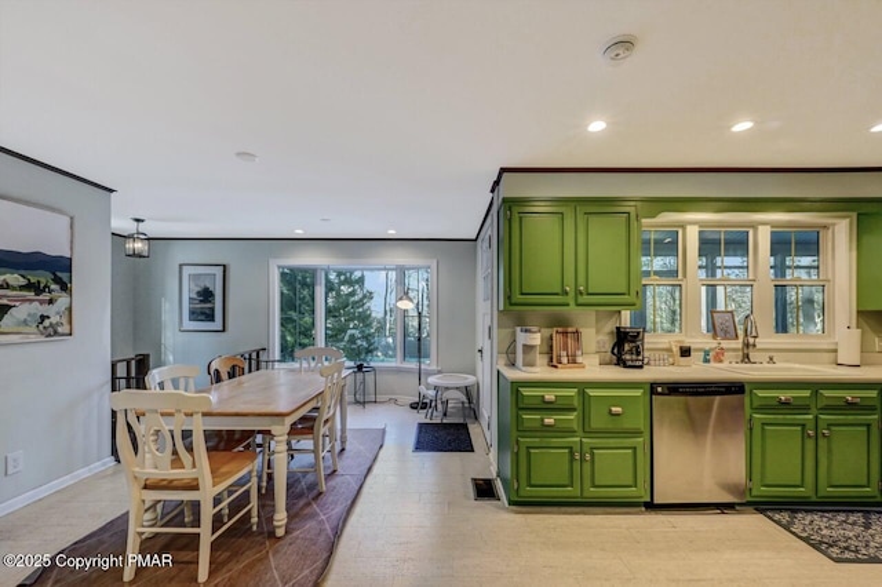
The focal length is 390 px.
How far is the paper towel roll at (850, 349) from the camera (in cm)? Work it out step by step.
Edge pixels: (849, 327), (848, 366)
Physical size ≈ 30.2 cm
Size in pixels = √((849 − 848)² + (366 − 327)²) = 39 px
Distance from the camera = focal length × physical size ÷ size in pixels = 390 × 30.2 ÷ 39 = 302.0 cm
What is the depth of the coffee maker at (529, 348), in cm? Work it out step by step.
Edge pixels: (528, 326), (527, 370)
Physical size ≈ 33.7 cm
Size in pixels = √((528 − 527)² + (370 − 326)²) = 44 px
Distance from the camera = focal length × physical size ÷ size in pixels = 390 × 33.7 ÷ 44 = 298.7 cm
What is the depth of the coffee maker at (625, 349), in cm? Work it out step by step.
Edge pixels: (627, 326), (627, 368)
Physical size ≈ 32.7 cm
Size in pixels = 368 − 326 = 42 px
Distance from the camera = focal length × physical size ÷ size in pixels = 390 × 32.7 ÷ 42 = 303.6 cm
